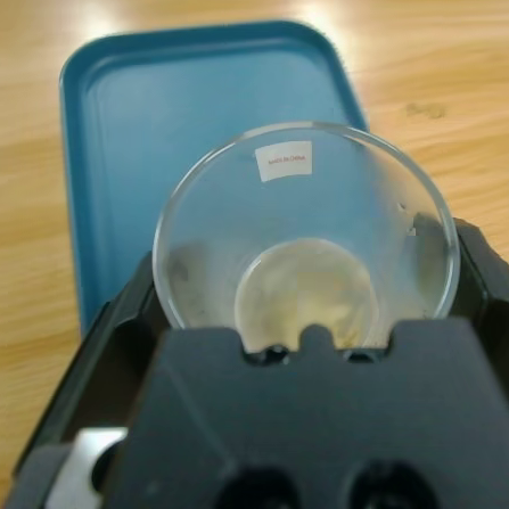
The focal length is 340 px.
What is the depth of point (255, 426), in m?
0.045
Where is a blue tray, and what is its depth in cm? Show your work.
Position in the image: (152, 99)
Edge pixels: (68, 199), (307, 27)
Apparent span = √((307 − 68)² + (199 − 27)²) = 294 px
Physical span ≈ 18.5 cm
Distance from the camera = focal length × physical span / apparent span = 340 × 18.5 / 294 = 21.4 cm
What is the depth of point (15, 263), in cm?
16.8
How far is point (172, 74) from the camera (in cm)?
21.6
